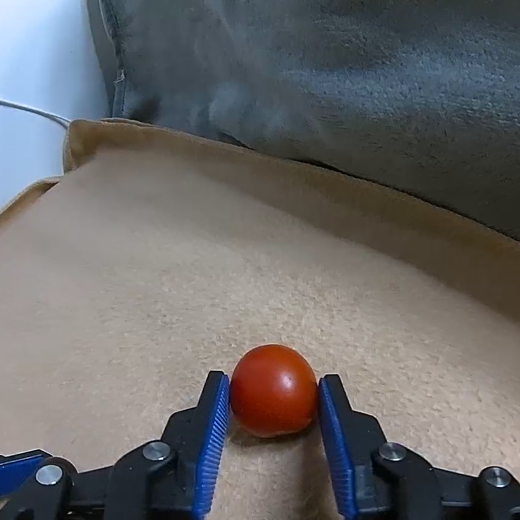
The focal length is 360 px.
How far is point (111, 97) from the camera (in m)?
0.283
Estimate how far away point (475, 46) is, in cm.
9.2
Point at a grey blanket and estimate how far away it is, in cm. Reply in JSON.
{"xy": [441, 72], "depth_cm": 10.6}
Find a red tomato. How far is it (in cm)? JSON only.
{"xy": [274, 390], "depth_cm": 11.3}
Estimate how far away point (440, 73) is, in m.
0.107
